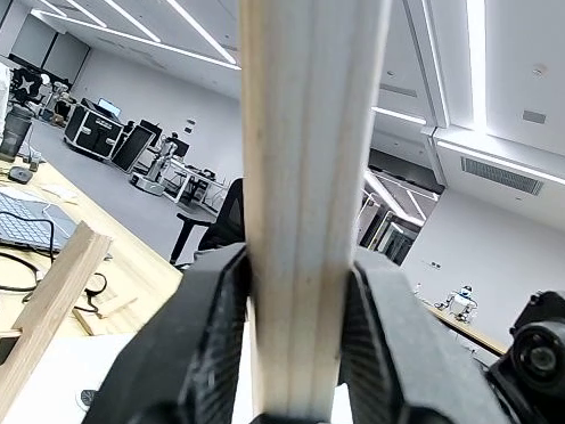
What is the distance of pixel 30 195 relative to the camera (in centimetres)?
109.6

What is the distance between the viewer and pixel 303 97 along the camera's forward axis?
0.064 meters

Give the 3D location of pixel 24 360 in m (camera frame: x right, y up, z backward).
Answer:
(-0.187, -0.108, -0.248)

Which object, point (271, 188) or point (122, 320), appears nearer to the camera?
point (271, 188)

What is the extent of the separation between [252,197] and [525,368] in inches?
6.75

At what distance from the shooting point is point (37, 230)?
0.856 meters

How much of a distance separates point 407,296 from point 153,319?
4.9 cm

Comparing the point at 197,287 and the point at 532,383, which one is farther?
the point at 532,383

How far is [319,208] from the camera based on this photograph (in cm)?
7.2

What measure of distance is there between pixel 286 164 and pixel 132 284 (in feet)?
2.827

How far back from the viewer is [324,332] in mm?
83

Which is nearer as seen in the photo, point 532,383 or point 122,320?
point 532,383

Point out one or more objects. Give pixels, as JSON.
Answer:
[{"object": "vent", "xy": [505, 174]}]

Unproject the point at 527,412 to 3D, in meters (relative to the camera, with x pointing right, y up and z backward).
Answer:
(0.119, -0.097, -0.155)

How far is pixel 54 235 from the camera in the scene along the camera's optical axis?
34.31 inches

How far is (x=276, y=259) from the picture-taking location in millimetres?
76

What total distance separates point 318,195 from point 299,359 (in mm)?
45

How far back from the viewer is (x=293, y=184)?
0.071 metres
